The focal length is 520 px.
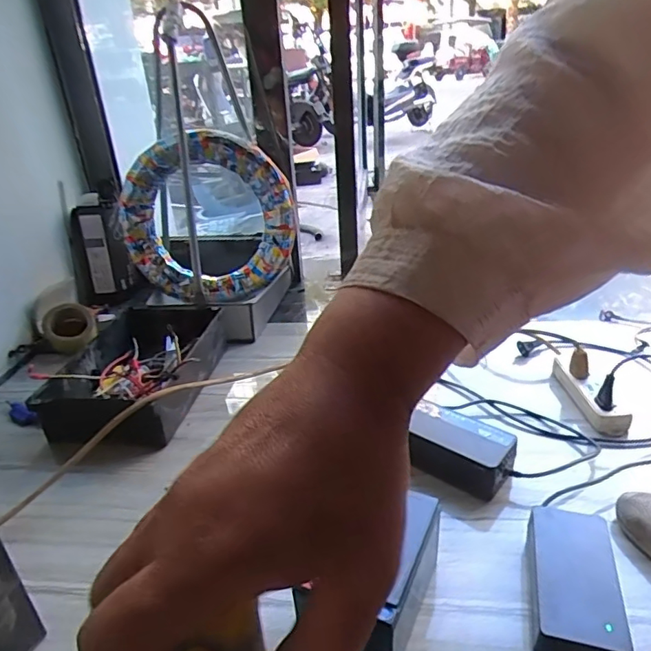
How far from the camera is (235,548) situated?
0.521ft

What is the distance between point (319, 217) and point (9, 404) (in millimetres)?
1968

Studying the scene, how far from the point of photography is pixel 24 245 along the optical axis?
4.003ft

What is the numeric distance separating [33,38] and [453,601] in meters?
1.204

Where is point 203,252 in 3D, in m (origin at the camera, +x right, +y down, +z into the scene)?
(-0.366, -0.218, 1.549)

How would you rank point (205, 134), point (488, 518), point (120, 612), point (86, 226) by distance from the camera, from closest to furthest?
point (120, 612) → point (488, 518) → point (205, 134) → point (86, 226)

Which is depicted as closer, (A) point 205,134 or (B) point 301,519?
(B) point 301,519

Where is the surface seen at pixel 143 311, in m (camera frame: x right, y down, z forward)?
(-0.376, -0.029, 1.067)

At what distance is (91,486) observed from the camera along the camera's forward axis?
2.463 ft

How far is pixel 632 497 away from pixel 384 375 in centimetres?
58.1

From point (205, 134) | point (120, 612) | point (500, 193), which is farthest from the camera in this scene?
point (205, 134)

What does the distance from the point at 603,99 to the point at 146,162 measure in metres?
1.019

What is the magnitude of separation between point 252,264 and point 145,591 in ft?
3.329

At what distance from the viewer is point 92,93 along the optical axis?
123.0 centimetres

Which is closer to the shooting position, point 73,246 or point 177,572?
point 177,572

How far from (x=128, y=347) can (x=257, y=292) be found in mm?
292

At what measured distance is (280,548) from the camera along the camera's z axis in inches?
6.31

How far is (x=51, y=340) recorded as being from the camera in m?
1.093

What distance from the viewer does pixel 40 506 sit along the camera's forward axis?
717 mm

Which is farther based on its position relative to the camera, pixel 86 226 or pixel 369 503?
pixel 86 226

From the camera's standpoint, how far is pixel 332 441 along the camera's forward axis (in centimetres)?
17.7

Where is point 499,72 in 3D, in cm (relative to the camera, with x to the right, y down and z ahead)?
(8.2, -12.0, 24.5)

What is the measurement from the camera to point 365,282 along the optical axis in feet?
0.681
